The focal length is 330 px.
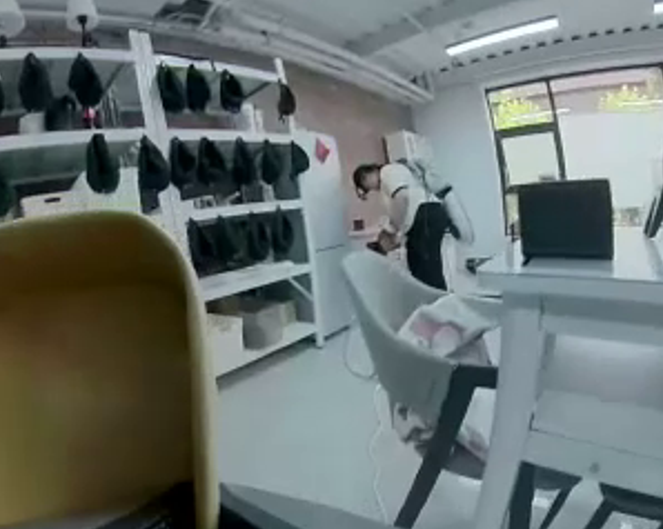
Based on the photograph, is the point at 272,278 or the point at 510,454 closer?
the point at 510,454

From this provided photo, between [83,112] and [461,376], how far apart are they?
5.619 ft

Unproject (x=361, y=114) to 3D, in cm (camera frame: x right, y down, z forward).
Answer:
(42.8, -182.4, 422.2)

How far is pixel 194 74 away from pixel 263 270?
1.139m

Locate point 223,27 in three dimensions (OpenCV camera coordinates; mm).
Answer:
(-677, -1843, 2298)

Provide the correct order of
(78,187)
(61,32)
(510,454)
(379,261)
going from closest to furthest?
(510,454)
(379,261)
(78,187)
(61,32)

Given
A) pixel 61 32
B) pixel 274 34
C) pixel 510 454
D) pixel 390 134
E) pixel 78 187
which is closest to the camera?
pixel 510 454

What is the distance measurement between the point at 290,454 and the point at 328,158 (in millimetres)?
2007

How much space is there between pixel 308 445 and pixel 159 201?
4.140ft

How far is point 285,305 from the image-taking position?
2319 millimetres

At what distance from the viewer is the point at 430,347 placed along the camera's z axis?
31.13 inches

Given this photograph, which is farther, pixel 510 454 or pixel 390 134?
pixel 390 134

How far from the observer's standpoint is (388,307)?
838 mm

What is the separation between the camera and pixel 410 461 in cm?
113.3

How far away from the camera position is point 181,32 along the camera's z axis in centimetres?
217.5

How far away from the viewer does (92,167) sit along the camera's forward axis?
42.95 inches

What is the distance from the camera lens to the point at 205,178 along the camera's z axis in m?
1.609

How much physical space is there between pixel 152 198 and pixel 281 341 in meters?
1.131

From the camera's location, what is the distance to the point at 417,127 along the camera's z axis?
17.505ft

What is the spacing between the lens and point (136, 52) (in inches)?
53.04

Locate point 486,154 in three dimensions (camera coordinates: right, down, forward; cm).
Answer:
(227.6, -159.1, 506.0)

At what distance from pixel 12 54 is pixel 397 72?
464.9 centimetres

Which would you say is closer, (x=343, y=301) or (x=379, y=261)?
(x=379, y=261)
